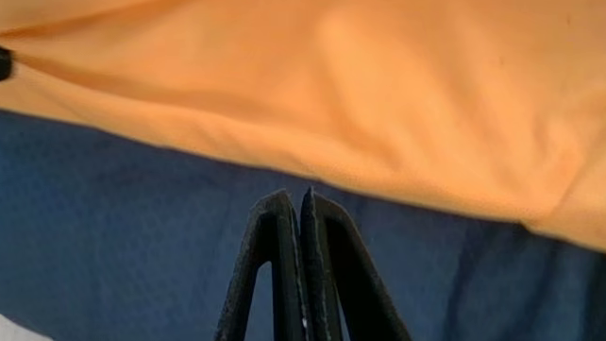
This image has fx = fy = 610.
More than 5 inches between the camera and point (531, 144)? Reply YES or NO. YES
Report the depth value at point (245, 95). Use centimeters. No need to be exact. I'd estimate 26 centimeters.
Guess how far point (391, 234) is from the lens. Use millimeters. About 236 millimeters from the camera.
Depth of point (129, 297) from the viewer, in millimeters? Estimated at 296 millimeters.
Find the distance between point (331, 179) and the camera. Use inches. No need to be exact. Approximately 9 inches.
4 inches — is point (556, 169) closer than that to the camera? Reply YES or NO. NO
